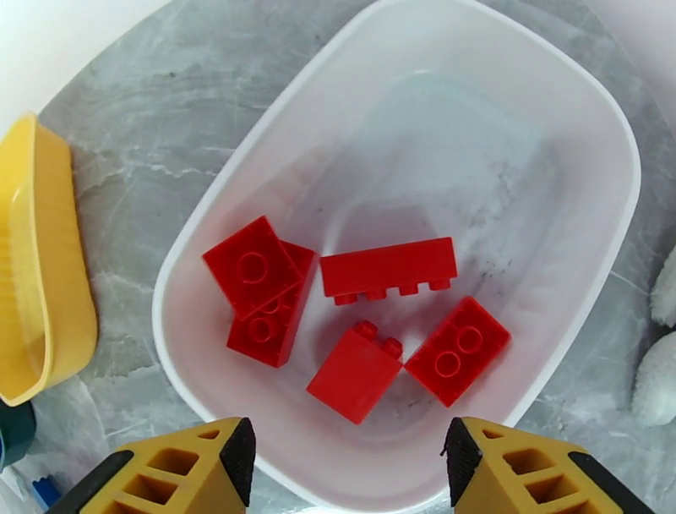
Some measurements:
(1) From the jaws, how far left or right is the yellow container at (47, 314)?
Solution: left 7.5 inches
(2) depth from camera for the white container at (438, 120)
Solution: 7.8 inches
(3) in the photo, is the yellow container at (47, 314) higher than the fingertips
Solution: yes
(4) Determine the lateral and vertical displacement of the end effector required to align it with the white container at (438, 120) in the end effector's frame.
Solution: right 2.1 inches and up 2.7 inches
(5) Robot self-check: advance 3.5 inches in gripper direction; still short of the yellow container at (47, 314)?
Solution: no
